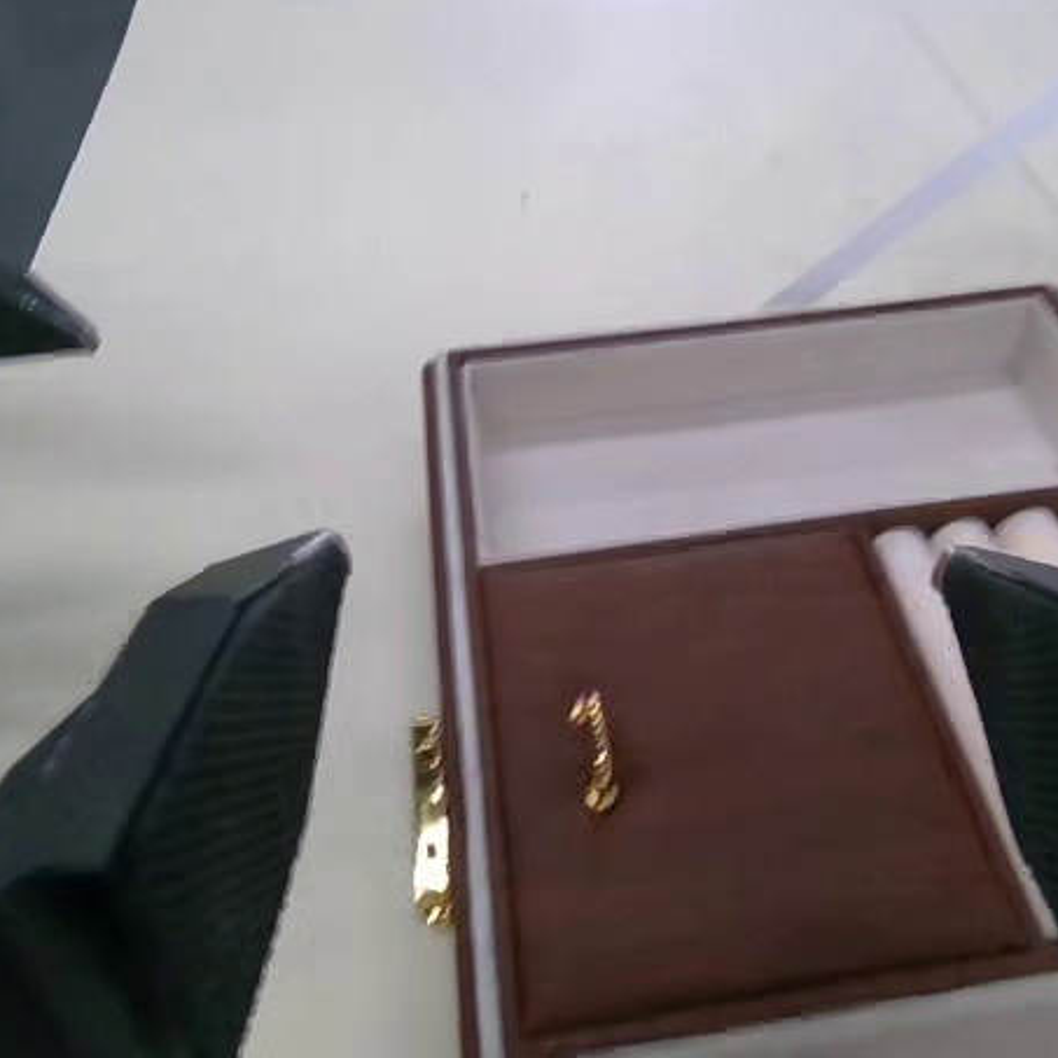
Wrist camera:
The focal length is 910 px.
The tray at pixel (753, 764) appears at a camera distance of 0.150 meters.
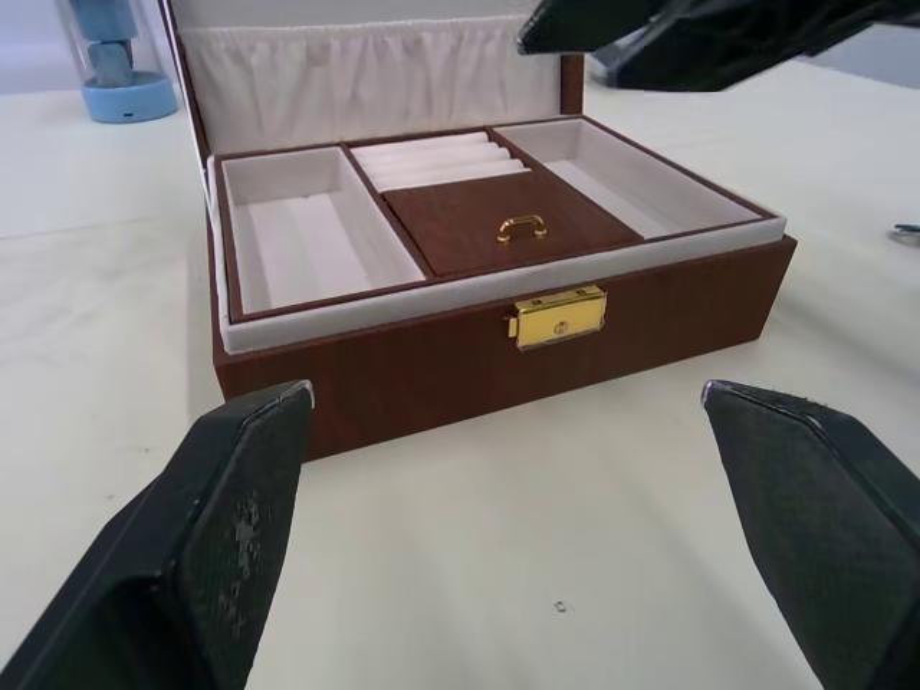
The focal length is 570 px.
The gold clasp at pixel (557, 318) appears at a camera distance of 0.197 meters.
